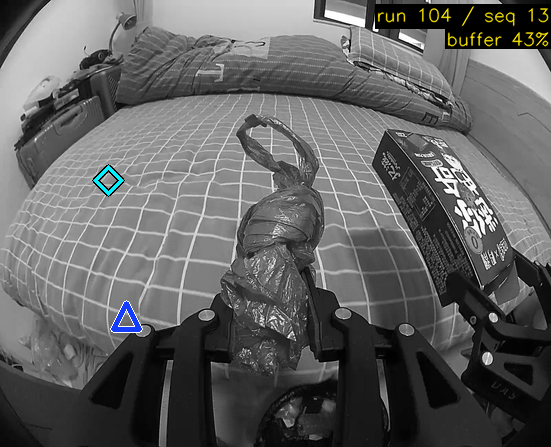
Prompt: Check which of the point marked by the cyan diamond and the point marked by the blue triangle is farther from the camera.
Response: The point marked by the cyan diamond

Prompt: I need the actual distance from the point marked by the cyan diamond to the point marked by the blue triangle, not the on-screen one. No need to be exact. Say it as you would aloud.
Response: Eleven inches

